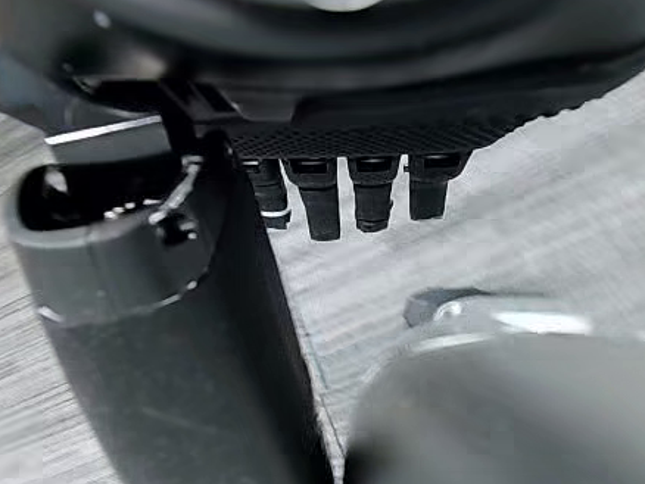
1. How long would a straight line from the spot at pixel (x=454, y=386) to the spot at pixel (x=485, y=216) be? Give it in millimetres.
539
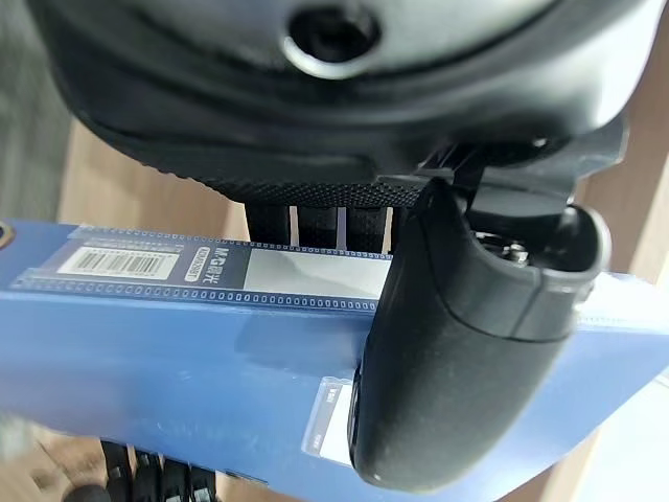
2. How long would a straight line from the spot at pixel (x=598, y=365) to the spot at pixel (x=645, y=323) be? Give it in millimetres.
21
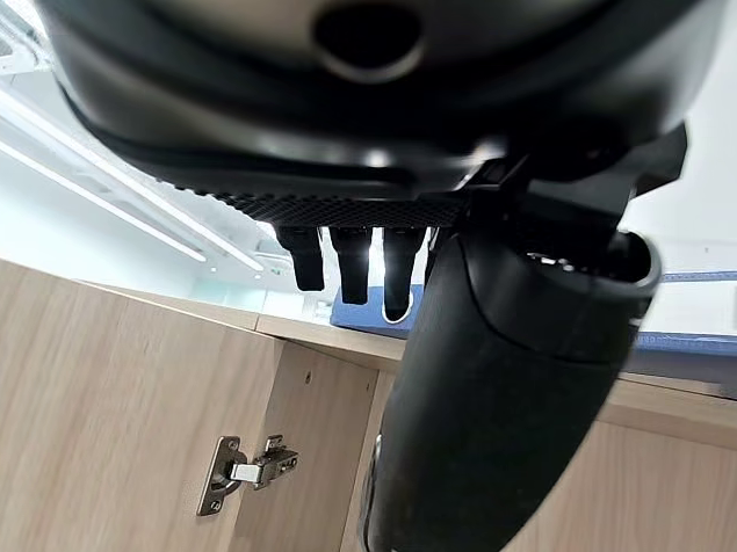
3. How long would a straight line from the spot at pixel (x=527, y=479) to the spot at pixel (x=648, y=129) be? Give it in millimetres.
62
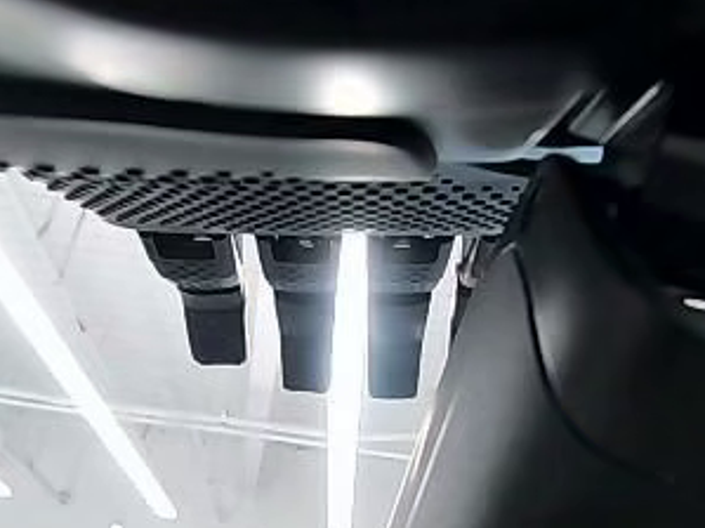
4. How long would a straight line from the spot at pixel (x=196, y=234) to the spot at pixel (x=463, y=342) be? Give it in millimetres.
55
